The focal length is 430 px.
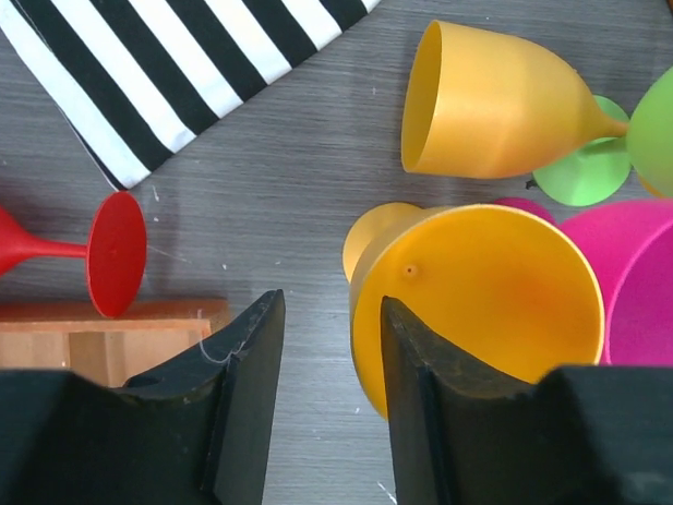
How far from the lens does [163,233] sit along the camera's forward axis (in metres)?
0.29

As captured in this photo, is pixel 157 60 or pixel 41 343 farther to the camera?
pixel 41 343

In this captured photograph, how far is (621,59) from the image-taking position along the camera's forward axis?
0.28 meters

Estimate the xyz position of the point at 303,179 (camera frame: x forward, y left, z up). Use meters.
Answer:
(0.289, 0.022, 0.049)

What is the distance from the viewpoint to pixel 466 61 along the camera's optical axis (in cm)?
20.7

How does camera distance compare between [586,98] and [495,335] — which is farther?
[586,98]

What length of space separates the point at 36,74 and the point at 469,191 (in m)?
0.29

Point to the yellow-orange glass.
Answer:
[479,308]

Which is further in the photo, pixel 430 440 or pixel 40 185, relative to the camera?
pixel 40 185

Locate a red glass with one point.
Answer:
(55, 248)

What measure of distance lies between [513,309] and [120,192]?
21.9cm

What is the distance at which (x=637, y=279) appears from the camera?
20.7 centimetres

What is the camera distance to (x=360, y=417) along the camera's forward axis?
0.31m

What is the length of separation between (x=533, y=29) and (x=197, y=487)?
0.32m

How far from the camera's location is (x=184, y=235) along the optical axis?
29.1cm

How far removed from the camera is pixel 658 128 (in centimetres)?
18.1

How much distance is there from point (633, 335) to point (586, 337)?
0.08 meters

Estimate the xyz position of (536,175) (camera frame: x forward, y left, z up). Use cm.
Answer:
(29.1, -13.7, 5.3)

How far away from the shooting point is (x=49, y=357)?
296 millimetres
